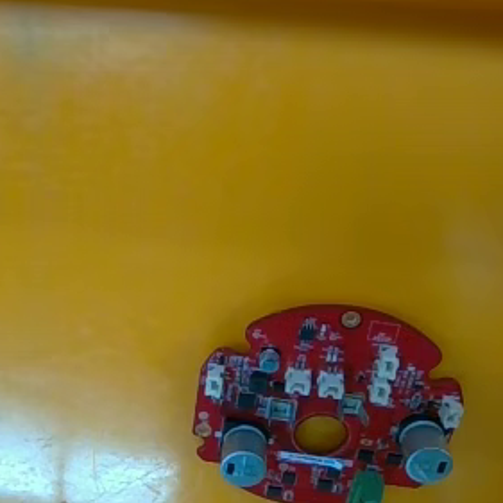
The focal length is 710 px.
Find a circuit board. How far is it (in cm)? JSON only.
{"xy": [373, 375], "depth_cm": 23.5}
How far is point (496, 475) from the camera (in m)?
0.27
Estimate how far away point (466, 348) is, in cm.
24.5
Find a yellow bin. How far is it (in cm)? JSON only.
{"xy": [77, 81], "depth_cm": 21.4}
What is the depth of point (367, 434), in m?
0.25
